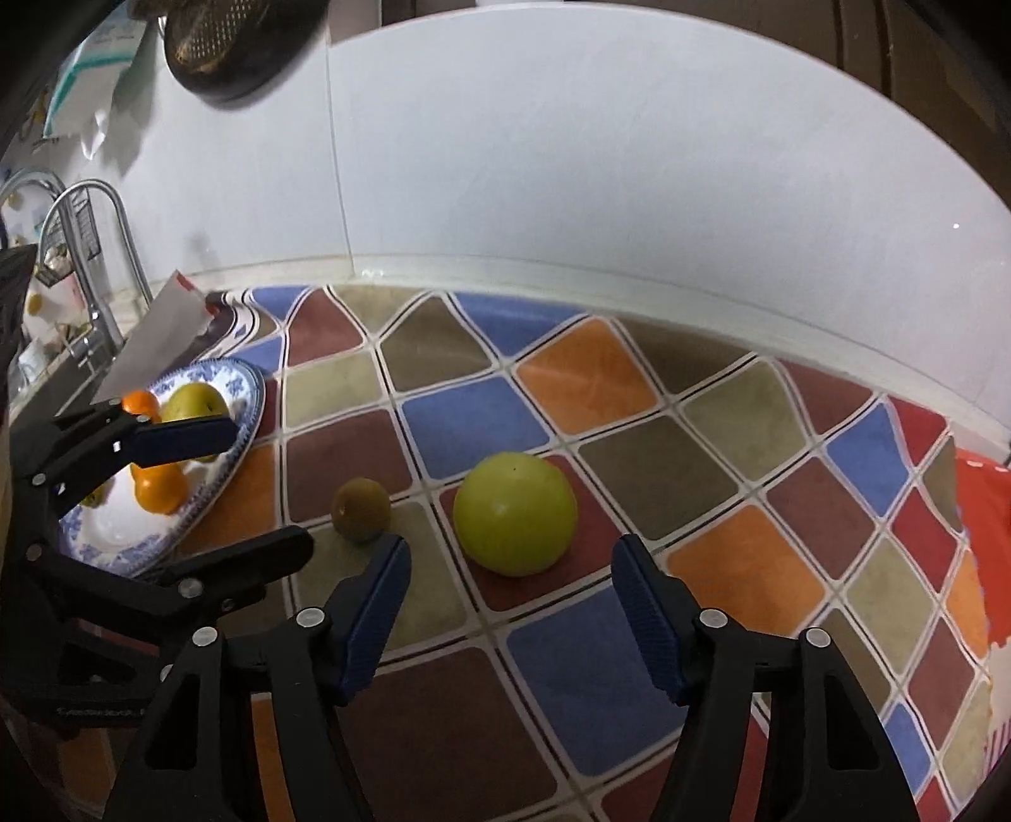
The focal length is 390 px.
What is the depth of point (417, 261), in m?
0.268
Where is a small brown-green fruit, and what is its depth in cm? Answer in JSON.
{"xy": [361, 509], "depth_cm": 15.5}
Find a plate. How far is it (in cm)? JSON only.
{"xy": [250, 405], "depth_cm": 21.9}
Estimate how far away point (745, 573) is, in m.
0.152
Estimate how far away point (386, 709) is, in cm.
11.5
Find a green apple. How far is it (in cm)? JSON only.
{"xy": [515, 514], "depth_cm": 13.7}
